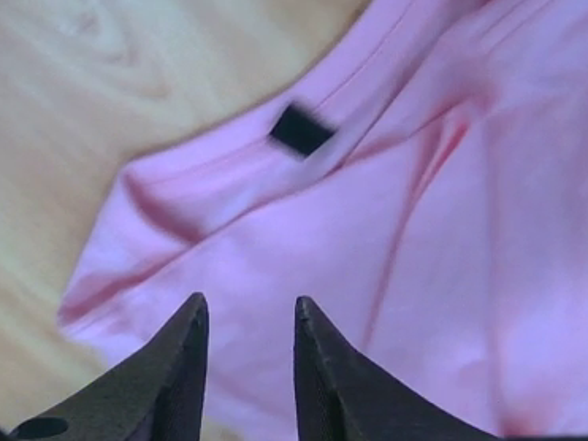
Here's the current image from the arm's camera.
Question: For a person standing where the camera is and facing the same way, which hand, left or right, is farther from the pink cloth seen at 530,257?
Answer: left

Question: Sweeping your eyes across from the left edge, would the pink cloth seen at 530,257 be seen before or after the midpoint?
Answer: after

